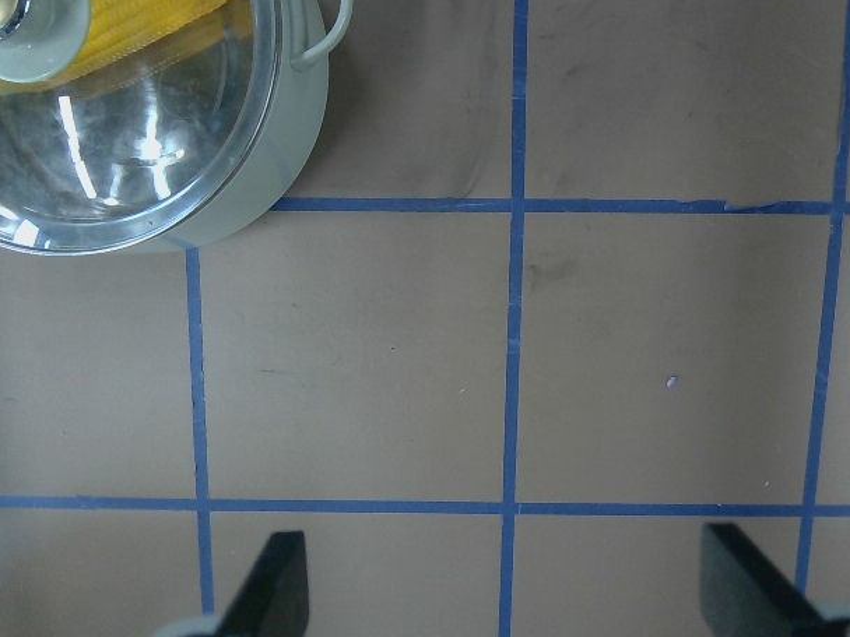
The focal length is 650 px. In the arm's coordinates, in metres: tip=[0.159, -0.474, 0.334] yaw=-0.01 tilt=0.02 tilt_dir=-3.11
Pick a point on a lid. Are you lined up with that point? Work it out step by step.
Lid: at (193, 56)
Where the gripper would land: (476, 337)
Offset right in the picture ≈ -0.181 m
Offset up in the picture ≈ 0.196 m
Picture right, in the arm's axes = (cos(yaw), sin(yaw)) = (cos(-0.01), sin(-0.01)) = (1.000, -0.010)
Picture up, in the arm's axes = (-sin(yaw), cos(yaw)) = (0.010, 1.000)
Move = offset right × picture right + offset up × picture up = -0.181 × (1.000, -0.010) + 0.196 × (0.010, 1.000) = (-0.179, 0.198) m
Goal = tip + move = (0.159, -0.474) + (-0.179, 0.198) = (-0.020, -0.276) m
Distance to move = √((-0.179)² + 0.198²) = 0.267 m
Lined up (within 0.02 m)? 0.267 ≥ 0.02, so no
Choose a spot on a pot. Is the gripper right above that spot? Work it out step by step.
Pot: at (160, 148)
Where the gripper would land: (476, 337)
Offset right in the picture ≈ -0.208 m
Offset up in the picture ≈ 0.138 m
Picture right, in the arm's axes = (cos(yaw), sin(yaw)) = (cos(-0.01), sin(-0.01)) = (1.000, -0.010)
Picture up, in the arm's axes = (-sin(yaw), cos(yaw)) = (0.010, 1.000)
Move = offset right × picture right + offset up × picture up = -0.208 × (1.000, -0.010) + 0.138 × (0.010, 1.000) = (-0.207, 0.140) m
Goal = tip + move = (0.159, -0.474) + (-0.207, 0.140) = (-0.048, -0.334) m
Distance to move = √((-0.207)² + 0.140²) = 0.250 m
Lined up (within 0.02 m)? 0.250 ≥ 0.02, so no
